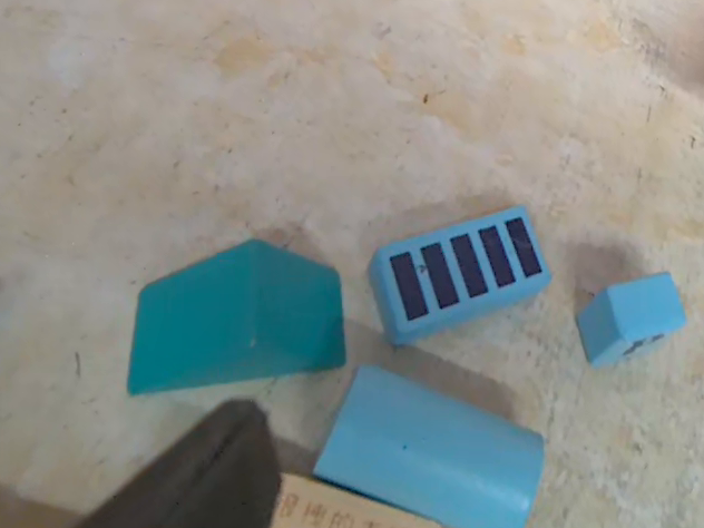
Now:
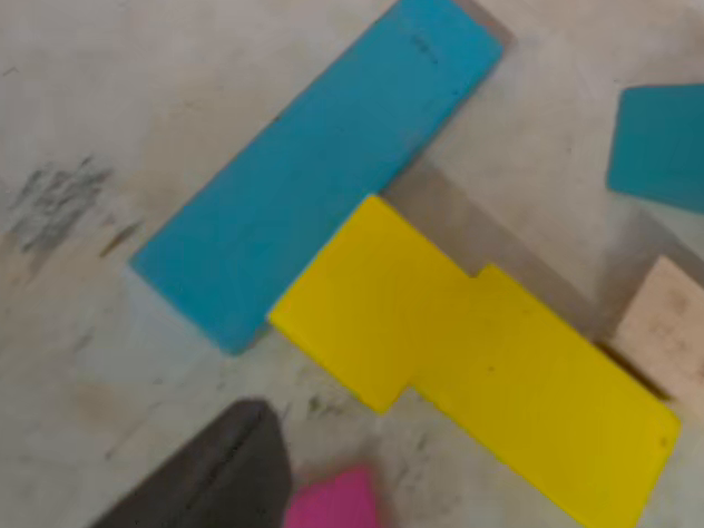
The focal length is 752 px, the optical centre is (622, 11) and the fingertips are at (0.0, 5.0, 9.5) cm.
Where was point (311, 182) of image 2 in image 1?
out of view
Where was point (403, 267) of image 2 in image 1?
out of view
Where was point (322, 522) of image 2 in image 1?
out of view
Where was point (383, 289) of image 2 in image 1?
out of view
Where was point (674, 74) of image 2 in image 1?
[199, 254]
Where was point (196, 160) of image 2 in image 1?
out of view
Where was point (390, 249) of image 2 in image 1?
out of view
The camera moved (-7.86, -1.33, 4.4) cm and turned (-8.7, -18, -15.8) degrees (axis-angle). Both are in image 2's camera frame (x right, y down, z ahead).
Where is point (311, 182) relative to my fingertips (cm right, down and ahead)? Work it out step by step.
Match in image 1: out of view, so can't triangulate
Estimated depth ≈ 17.4 cm
Right of the camera ≈ -7.2 cm
Down from the camera ≈ 3.7 cm
From the fingertips = (right, down, depth) - fingertips = (-7.2, 3.7, 17.4) - (0.0, 5.0, 9.5) = (-7.2, -1.3, 7.9) cm
Would the fingertips close on that exact spot? no
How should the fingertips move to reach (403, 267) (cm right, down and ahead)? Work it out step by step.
Match in image 1: out of view, so can't triangulate
Estimated depth ≈ 16.0 cm
Right of the camera ≈ -4.7 cm
Down from the camera ≈ 5.1 cm
From the fingertips = (right, down, depth) - fingertips = (-4.7, 5.1, 16.0) - (0.0, 5.0, 9.5) = (-4.7, 0.1, 6.5) cm
Would the fingertips close on that exact spot? no
